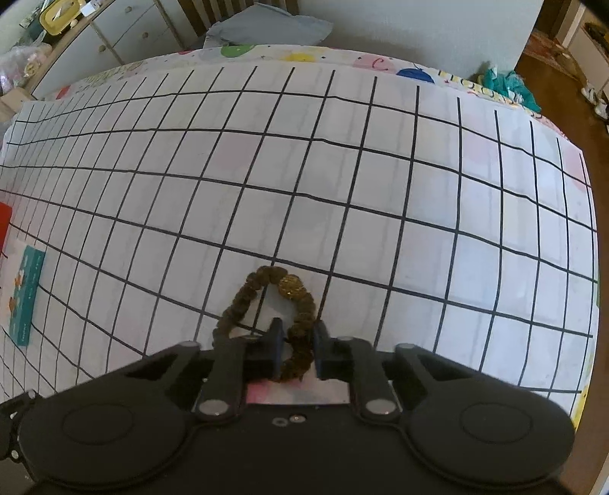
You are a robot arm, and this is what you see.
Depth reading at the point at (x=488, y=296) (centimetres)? 15.5 centimetres
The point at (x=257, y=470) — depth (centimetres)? 3.9 centimetres
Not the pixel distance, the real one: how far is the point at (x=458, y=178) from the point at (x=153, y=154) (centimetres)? 25.4 centimetres
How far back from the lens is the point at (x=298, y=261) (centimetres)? 18.0 centimetres
